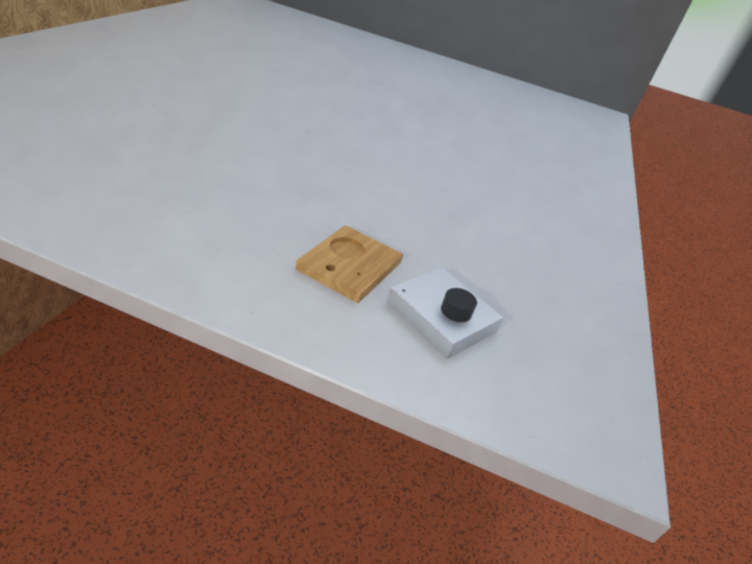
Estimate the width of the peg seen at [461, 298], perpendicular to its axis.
33mm.
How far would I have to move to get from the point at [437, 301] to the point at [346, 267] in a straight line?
104mm.
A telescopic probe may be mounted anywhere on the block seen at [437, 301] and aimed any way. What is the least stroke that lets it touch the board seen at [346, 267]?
21mm.
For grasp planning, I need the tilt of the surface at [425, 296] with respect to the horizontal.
0 deg.
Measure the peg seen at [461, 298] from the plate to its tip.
17mm.
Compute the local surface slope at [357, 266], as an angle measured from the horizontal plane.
0 deg.
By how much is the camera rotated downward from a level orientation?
38 deg.
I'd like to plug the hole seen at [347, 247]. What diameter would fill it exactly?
40mm.
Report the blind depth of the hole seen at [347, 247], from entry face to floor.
6mm.
